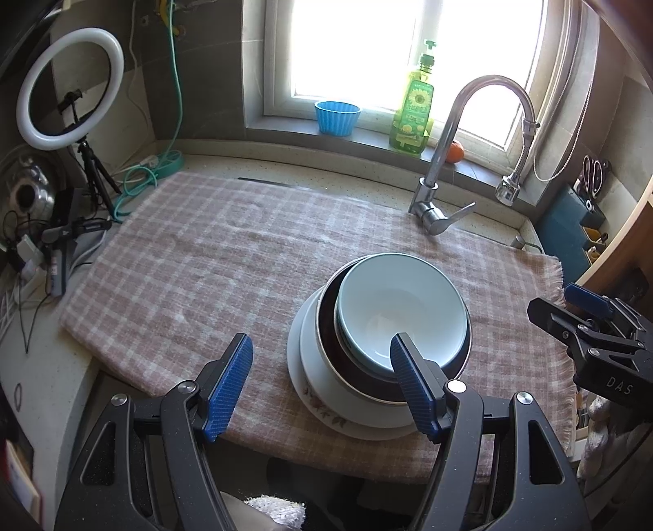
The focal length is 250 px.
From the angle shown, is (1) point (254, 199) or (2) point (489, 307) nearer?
(2) point (489, 307)

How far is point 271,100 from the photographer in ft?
1.897

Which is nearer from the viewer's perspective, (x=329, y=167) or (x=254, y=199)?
(x=254, y=199)

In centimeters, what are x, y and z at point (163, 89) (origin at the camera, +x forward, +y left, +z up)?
(46.4, 45.2, 51.9)

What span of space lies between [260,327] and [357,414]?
160mm

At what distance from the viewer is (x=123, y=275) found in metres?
0.322

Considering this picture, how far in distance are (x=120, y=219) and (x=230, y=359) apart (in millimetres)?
572

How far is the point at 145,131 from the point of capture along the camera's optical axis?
1.802 ft

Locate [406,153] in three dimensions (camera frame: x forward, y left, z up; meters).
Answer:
(0.518, -0.198, 0.275)

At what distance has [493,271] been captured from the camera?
0.388 meters

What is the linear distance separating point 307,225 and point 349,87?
1.479 ft

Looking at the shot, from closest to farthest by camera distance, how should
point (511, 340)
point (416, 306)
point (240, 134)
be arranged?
point (416, 306) < point (511, 340) < point (240, 134)

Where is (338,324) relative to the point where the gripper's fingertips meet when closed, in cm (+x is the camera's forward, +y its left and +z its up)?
(4.8, -1.2, -0.3)

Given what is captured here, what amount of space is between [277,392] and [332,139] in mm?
530

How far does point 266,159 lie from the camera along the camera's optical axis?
596 mm

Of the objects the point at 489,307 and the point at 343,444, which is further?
the point at 489,307

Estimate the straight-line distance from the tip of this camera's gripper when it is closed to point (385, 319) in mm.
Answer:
78

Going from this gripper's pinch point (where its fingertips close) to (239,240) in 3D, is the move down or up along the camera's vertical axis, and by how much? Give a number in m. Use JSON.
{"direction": "up", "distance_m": 0.084}

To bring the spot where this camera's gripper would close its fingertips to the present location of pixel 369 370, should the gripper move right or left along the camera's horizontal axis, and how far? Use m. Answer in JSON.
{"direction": "right", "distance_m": 0.033}

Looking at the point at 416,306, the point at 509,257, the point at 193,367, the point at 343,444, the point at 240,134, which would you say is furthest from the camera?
the point at 240,134

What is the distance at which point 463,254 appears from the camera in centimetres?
40.5

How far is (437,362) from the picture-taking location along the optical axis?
16.2cm

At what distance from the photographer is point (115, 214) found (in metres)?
0.429

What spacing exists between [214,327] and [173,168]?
50.7 cm

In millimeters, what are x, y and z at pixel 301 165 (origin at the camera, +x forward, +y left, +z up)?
(590, 51, 266)

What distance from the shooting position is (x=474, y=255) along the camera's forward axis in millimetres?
411

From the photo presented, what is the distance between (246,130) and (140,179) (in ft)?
1.036
